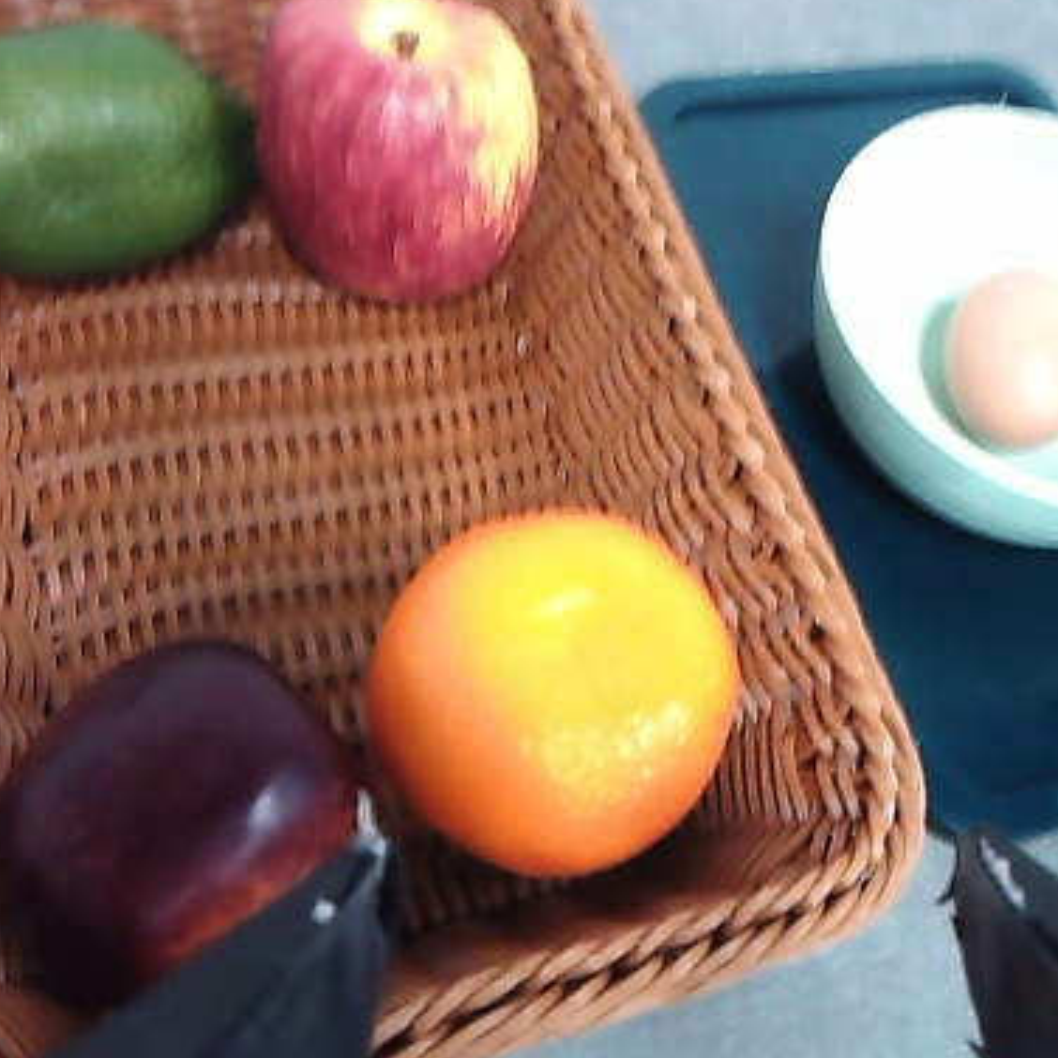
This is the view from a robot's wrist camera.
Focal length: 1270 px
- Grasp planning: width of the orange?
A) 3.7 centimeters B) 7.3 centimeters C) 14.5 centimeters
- B
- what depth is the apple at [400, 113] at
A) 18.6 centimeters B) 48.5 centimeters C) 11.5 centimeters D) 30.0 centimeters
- D
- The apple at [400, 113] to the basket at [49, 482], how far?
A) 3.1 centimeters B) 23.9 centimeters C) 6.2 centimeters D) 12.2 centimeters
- D
